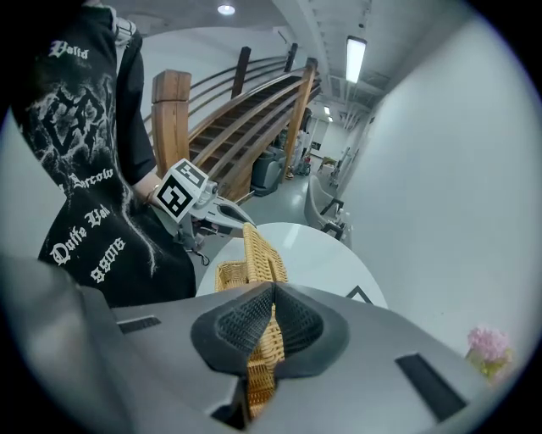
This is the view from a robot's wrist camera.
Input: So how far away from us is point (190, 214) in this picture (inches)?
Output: 7.0
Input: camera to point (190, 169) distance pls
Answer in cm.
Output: 18.8
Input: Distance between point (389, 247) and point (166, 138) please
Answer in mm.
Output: 1239
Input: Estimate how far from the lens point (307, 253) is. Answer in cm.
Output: 41.1
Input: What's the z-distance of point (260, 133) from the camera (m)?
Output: 1.522
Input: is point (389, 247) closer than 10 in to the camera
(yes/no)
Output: No.
